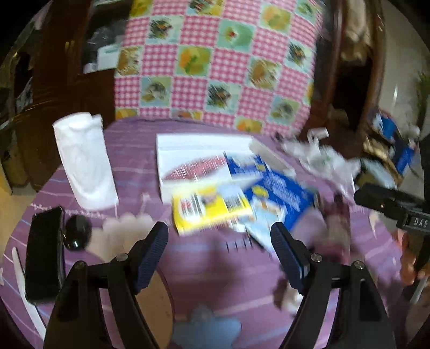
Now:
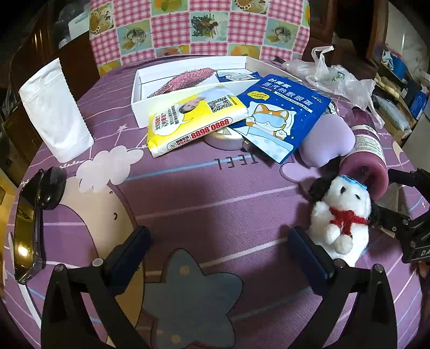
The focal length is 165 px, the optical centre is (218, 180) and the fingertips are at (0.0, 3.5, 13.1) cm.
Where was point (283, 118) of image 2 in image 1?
[276, 212]
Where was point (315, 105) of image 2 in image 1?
[302, 201]
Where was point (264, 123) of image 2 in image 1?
[262, 218]
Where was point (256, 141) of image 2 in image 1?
[255, 234]
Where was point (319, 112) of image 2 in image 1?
[304, 207]
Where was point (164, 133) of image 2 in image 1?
[191, 222]
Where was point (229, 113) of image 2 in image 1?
[240, 213]
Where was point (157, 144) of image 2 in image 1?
[184, 228]
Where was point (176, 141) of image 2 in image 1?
[200, 230]
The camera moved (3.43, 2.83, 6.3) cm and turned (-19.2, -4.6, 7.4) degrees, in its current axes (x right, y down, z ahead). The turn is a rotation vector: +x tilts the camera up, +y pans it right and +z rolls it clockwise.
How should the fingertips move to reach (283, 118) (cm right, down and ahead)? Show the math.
In image 1: (276, 212)
Lens distortion: too large to triangulate
Estimated depth ≈ 15.7 cm
Right of the camera ≈ 6.8 cm
Down from the camera ≈ -6.5 cm
Offset = (right, down, depth) - fingertips = (6.8, -6.5, 15.7) - (0.0, 3.5, 13.1) = (6.8, -10.0, 2.6) cm
Between the fingers? no
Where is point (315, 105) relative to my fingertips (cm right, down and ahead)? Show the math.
In image 1: (302, 201)
Lens distortion: too large to triangulate
Estimated depth ≈ 15.6 cm
Right of the camera ≈ 11.5 cm
Down from the camera ≈ -8.9 cm
Offset = (right, down, depth) - fingertips = (11.5, -8.9, 15.6) - (0.0, 3.5, 13.1) = (11.5, -12.4, 2.5) cm
Between the fingers? no
